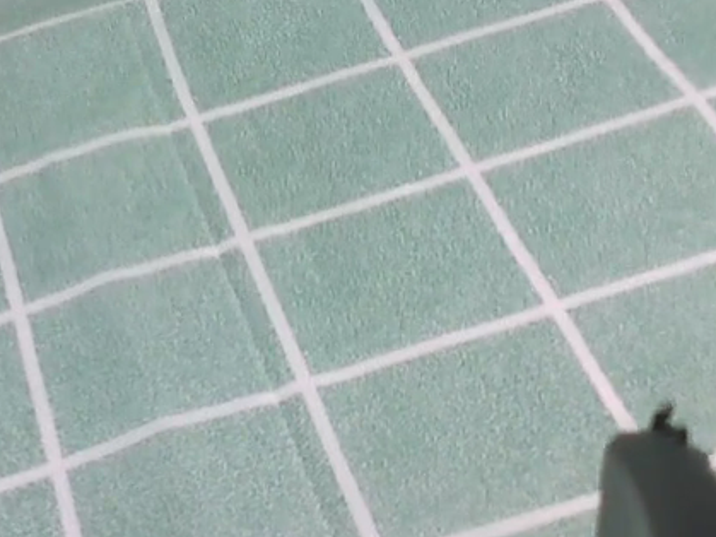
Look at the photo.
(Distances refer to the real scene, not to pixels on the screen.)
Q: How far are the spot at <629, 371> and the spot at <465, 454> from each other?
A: That's roughly 1.3 inches.
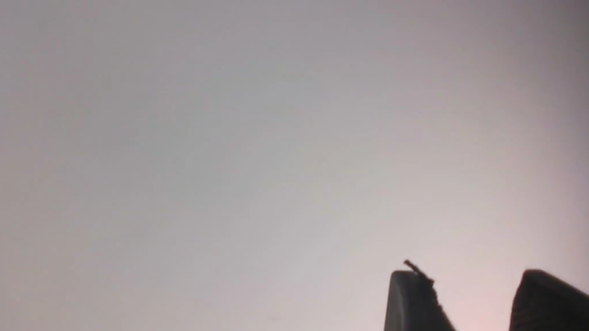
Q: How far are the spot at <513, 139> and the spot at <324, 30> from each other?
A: That's roughly 11.1 inches.
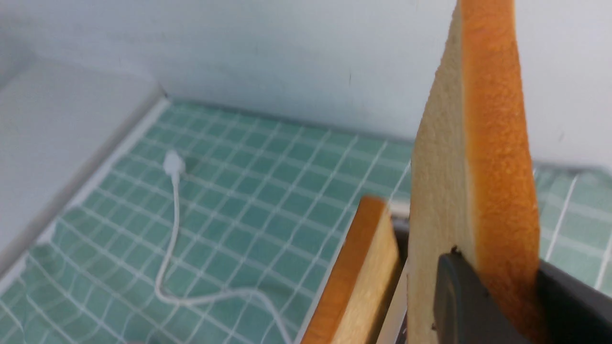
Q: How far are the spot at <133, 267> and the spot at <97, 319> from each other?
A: That's roughly 3.0 inches.
